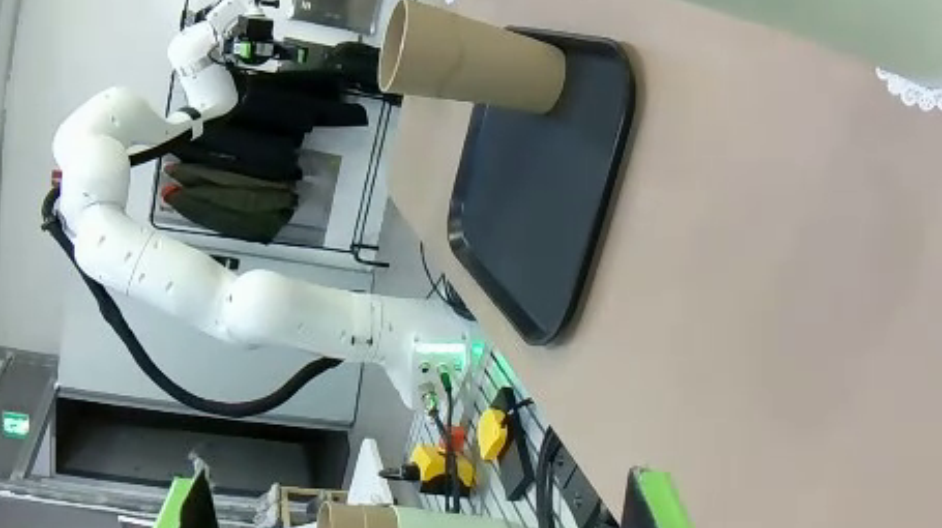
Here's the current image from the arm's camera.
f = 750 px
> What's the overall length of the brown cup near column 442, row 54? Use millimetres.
about 168 millimetres
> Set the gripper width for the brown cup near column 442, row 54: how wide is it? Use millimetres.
about 70 millimetres
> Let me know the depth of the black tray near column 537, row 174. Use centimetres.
about 69.7 centimetres
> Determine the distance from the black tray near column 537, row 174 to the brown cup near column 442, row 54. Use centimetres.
about 15.2 centimetres
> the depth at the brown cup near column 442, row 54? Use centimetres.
about 62.0 centimetres
